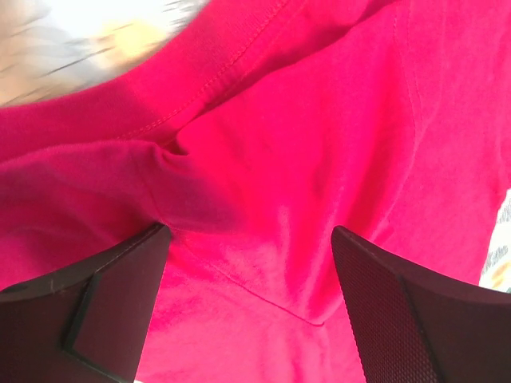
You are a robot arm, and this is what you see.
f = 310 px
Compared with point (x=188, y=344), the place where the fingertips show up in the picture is higher.
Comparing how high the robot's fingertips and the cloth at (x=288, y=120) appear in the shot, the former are lower.
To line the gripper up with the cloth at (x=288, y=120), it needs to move 0.7 inches to the right.
